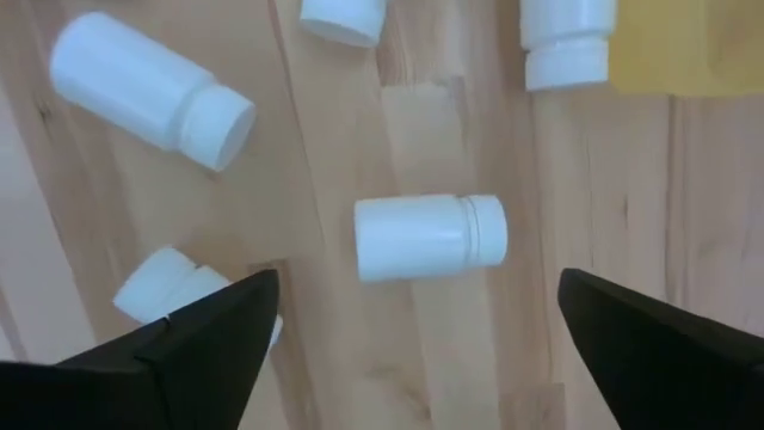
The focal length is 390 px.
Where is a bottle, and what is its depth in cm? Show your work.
Position in the image: (117, 73)
Opposite edges: (129, 131), (172, 52)
Span in the image = √((172 − 129)² + (131 − 52)²) = 90 px
Actual span ≈ 3.7 cm
Depth = focal length × actual span / span in the image = 390 × 3.7 / 90 = 16.0 cm
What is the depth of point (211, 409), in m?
0.075
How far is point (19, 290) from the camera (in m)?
0.202
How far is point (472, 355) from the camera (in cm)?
23.4
